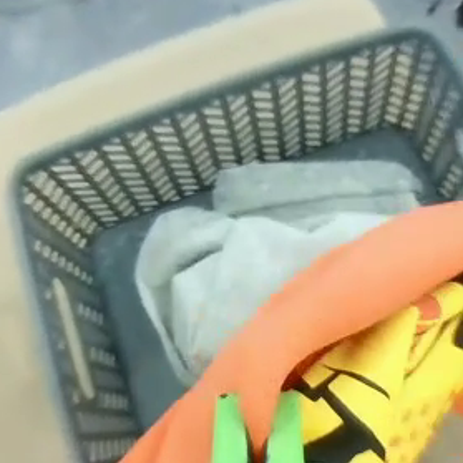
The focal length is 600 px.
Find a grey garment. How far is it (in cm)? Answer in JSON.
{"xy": [208, 266], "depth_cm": 36.9}
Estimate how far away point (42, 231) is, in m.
0.38
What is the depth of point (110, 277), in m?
0.47
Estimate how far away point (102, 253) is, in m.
0.47
